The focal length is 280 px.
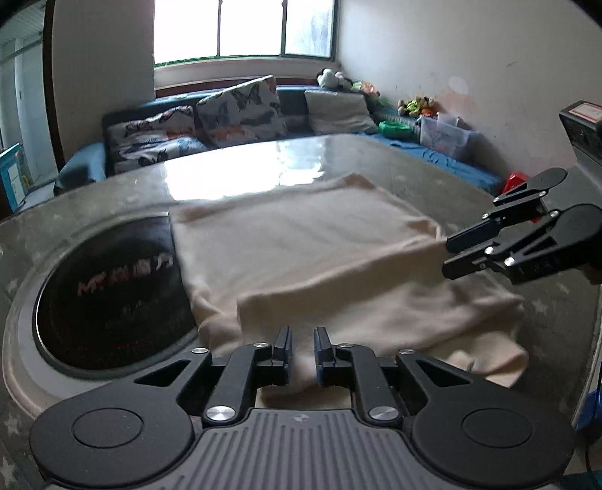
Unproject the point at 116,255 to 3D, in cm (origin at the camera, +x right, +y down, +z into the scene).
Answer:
(-20.1, -0.9, 25.4)

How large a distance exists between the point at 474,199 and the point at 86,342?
564 millimetres

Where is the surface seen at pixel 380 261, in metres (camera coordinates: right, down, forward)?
(0.065, -0.003, 0.221)

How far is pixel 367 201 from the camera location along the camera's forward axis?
0.349 metres

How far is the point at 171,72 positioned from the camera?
1.847 meters

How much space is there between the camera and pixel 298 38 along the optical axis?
7.491 feet

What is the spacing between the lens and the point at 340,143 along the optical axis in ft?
1.979

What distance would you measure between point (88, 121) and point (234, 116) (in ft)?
3.540

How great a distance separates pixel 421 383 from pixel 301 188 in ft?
1.116

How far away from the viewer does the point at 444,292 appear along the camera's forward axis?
0.210m

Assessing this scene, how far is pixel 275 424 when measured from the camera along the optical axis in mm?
59

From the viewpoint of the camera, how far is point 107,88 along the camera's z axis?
1.256 meters

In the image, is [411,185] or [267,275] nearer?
[267,275]

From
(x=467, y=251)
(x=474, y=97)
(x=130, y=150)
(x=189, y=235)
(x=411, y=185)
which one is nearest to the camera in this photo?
(x=467, y=251)

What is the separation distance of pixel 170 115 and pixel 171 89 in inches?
20.44

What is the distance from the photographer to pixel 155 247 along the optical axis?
268 mm

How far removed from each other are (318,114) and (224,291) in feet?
7.151

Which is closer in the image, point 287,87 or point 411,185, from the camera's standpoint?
point 411,185

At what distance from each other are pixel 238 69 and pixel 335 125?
116.4 cm

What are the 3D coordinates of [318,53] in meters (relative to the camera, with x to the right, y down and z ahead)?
(0.195, -2.385, 2.489)

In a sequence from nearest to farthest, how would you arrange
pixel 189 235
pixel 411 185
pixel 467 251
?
1. pixel 467 251
2. pixel 189 235
3. pixel 411 185

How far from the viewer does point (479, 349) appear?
166 mm

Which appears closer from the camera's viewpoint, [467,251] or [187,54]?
[467,251]
